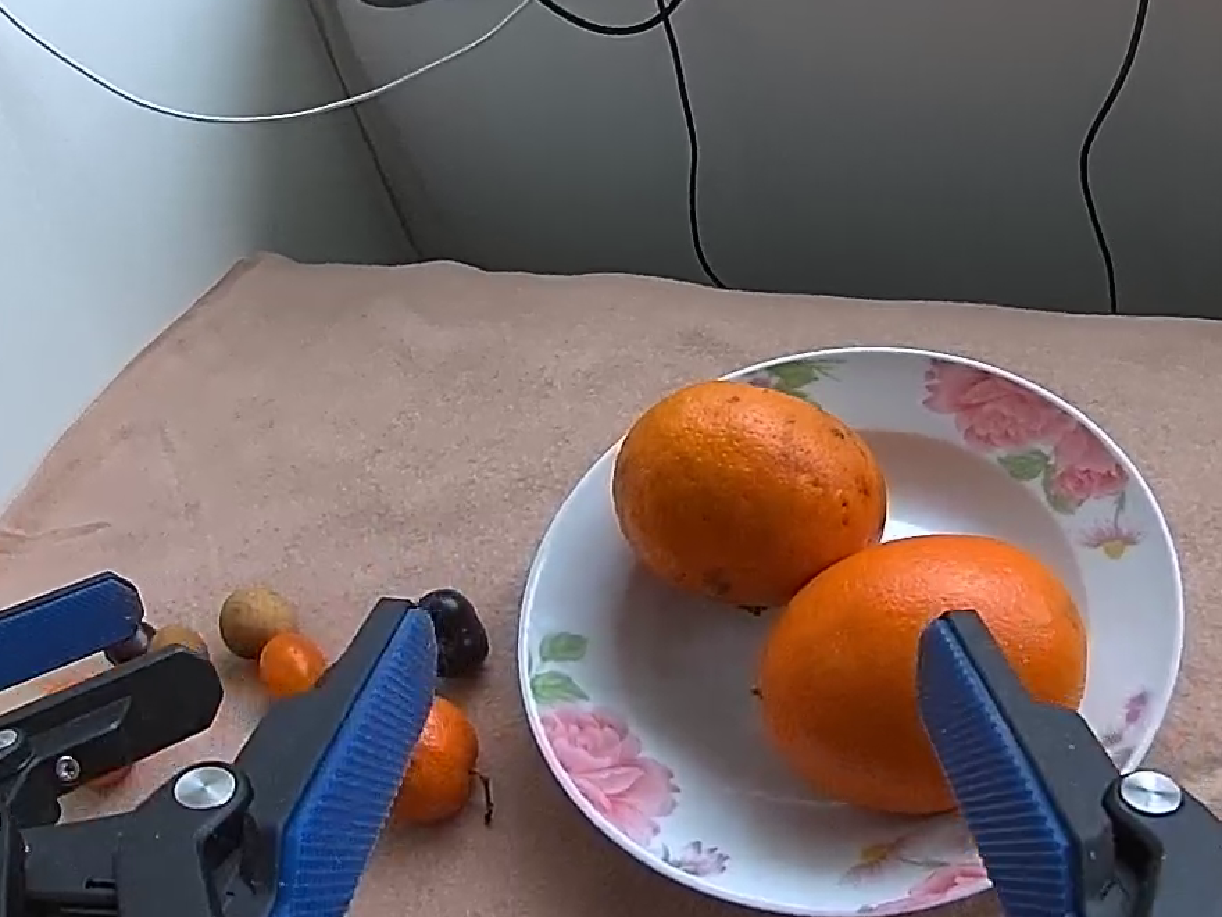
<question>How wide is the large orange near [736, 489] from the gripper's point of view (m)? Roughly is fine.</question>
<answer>Probably around 0.07 m.</answer>
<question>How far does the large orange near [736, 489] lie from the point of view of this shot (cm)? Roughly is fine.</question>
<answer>Its depth is about 20 cm.</answer>
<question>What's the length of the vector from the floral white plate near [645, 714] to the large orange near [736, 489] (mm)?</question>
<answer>Just about 69 mm.</answer>
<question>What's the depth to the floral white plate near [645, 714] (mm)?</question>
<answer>217 mm or so.</answer>
